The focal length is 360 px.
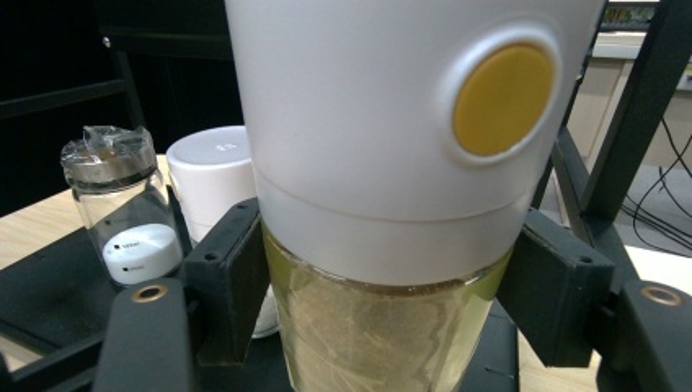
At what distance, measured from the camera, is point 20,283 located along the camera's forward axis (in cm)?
27.7

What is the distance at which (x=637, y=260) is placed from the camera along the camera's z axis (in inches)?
13.05

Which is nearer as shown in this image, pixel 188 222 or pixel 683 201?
pixel 188 222

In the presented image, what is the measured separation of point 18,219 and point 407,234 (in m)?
0.48

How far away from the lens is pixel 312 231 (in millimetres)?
51

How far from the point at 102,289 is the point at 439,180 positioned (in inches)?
12.39

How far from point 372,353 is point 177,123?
1.48 m

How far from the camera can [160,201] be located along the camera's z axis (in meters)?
0.27

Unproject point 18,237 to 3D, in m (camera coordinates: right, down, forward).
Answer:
(-0.324, 0.041, 0.349)

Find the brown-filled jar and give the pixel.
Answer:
(384, 203)

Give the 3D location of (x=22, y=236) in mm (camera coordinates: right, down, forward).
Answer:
(-322, 40, 351)

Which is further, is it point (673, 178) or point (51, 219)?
point (673, 178)

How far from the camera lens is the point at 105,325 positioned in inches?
9.62

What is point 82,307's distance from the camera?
0.26m

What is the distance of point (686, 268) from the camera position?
12.72 inches

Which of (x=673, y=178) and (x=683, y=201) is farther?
(x=673, y=178)

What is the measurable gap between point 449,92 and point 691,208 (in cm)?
211.6

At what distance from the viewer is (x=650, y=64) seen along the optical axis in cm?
10.9
